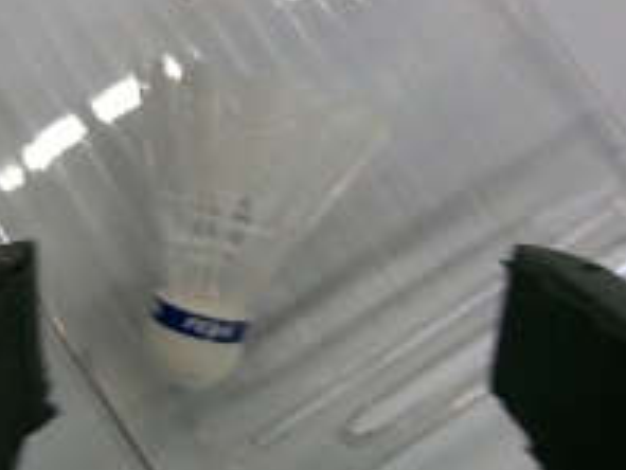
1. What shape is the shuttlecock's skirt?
A flared cone
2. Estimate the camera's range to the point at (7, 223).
It's 19.4 cm away.
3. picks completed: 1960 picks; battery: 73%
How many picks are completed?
1960 picks
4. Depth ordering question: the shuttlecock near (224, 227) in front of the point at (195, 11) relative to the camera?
yes
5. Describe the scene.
A white shuttlecock with a blue band around its base lies on a clear, ridged plastic surface. Dark gripper fingers show at the left and right edges, and bright reflections gleam at the upper left. The image is somewhat blurry.
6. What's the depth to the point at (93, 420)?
Depth: 19.0 cm.
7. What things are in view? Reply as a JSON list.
["shuttlecock", "clear ridged plastic surface", "dark gripper fingers"]
